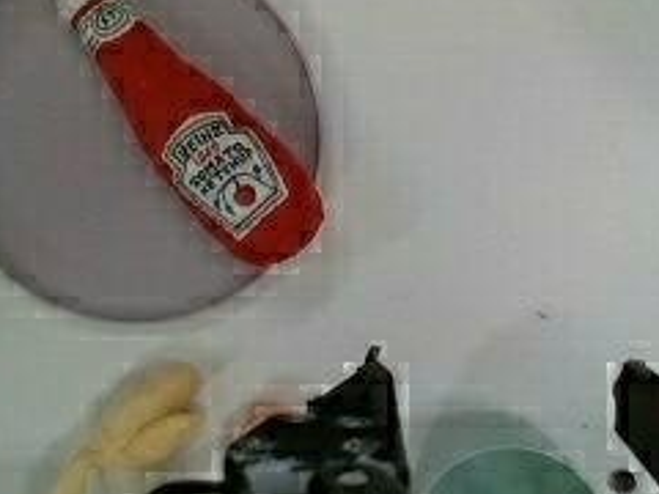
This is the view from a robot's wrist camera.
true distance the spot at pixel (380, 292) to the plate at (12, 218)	9.5 inches
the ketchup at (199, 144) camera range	19.2 inches
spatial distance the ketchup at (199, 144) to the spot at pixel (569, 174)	9.7 inches
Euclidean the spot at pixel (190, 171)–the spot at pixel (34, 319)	6.2 inches
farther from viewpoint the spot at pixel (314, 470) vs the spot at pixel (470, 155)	the spot at pixel (470, 155)
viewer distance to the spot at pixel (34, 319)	21.8 inches
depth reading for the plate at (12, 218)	21.4 inches
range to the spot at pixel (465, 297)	22.0 inches
